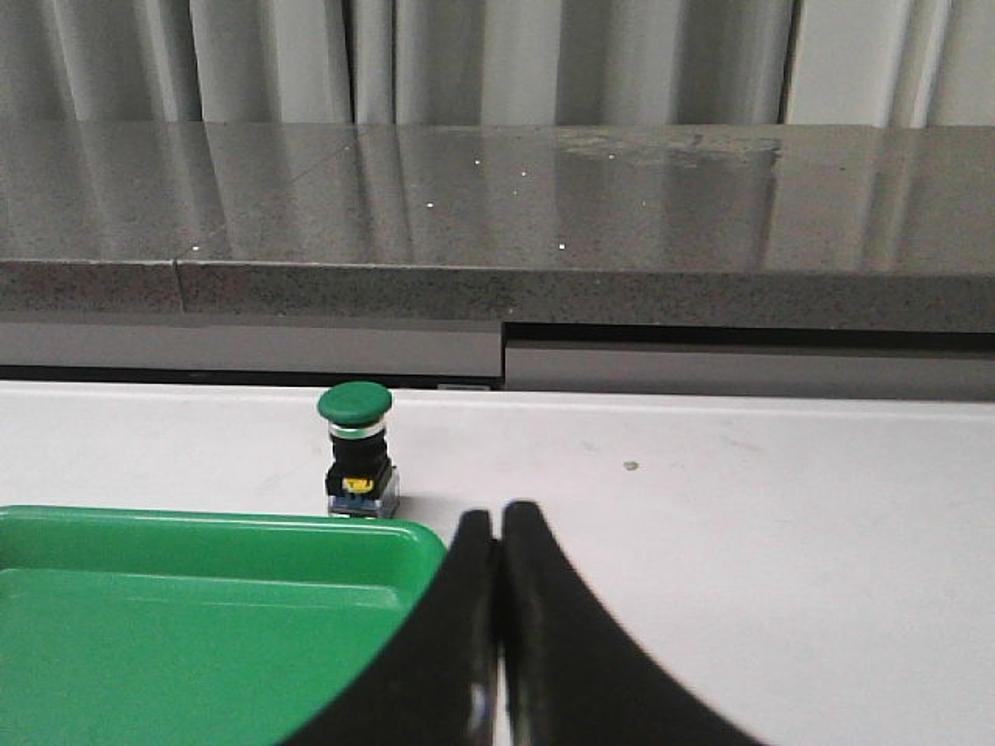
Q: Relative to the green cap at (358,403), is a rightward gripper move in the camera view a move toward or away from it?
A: Away from.
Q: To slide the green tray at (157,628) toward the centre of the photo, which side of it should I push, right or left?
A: Left.
